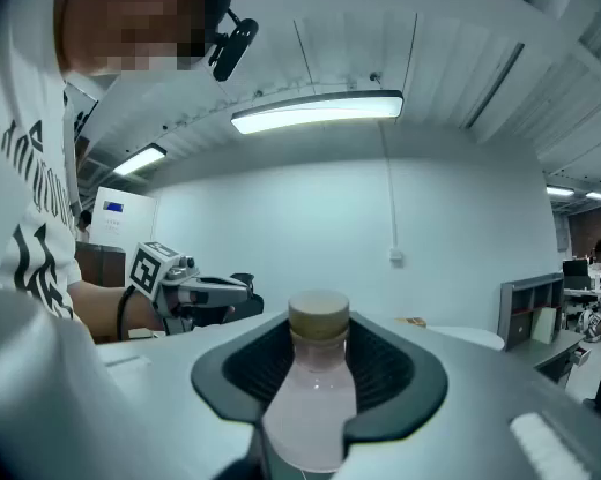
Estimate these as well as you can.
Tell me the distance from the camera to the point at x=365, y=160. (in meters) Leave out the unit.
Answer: 1.39
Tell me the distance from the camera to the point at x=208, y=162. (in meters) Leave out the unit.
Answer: 1.97
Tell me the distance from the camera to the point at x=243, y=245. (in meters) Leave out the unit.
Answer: 1.67
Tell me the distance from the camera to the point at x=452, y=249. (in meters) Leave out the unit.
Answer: 1.10
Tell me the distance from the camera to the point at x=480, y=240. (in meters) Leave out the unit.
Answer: 1.02
